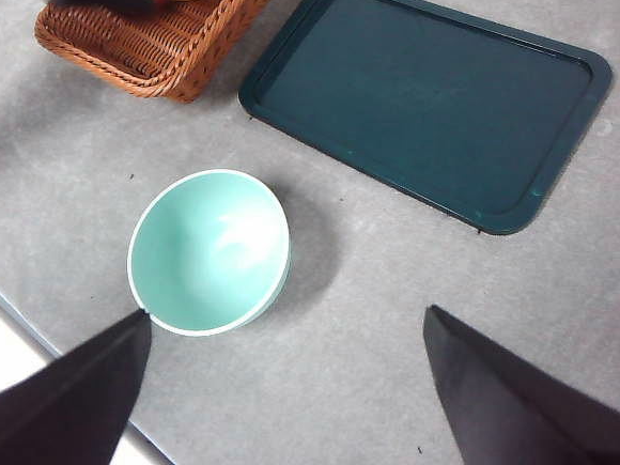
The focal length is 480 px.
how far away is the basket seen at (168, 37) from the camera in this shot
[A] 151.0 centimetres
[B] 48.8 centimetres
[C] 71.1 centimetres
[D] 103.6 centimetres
[B] 48.8 centimetres
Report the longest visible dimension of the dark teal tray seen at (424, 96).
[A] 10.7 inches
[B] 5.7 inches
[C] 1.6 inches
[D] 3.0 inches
[A] 10.7 inches
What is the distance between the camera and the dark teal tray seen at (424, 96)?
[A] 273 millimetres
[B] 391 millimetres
[B] 391 millimetres
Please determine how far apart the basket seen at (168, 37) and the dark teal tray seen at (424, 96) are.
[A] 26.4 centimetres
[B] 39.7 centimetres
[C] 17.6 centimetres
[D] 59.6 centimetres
[A] 26.4 centimetres
